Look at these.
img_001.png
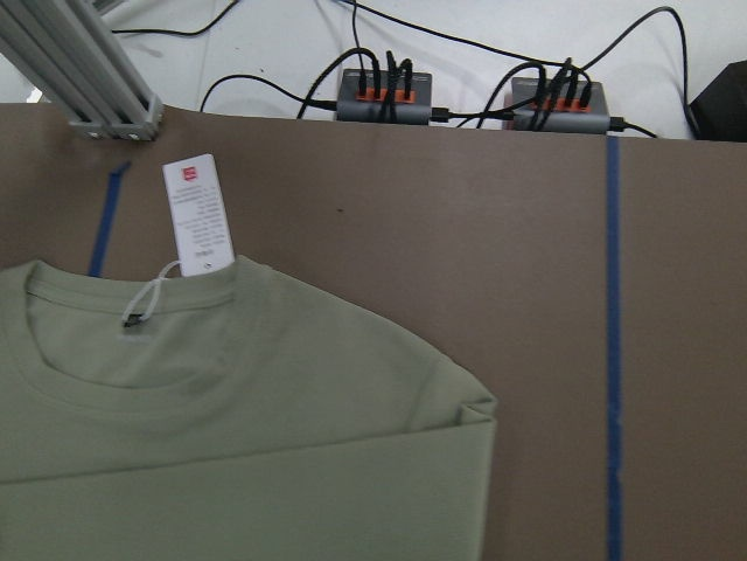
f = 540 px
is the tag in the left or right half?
left

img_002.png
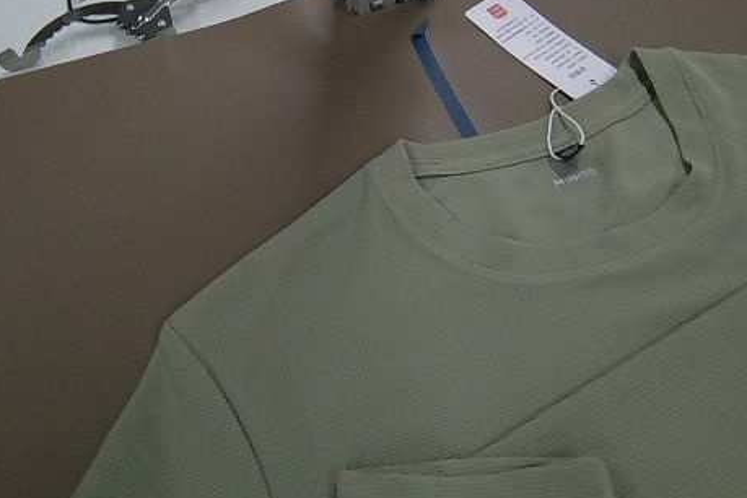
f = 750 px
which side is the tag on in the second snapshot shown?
right

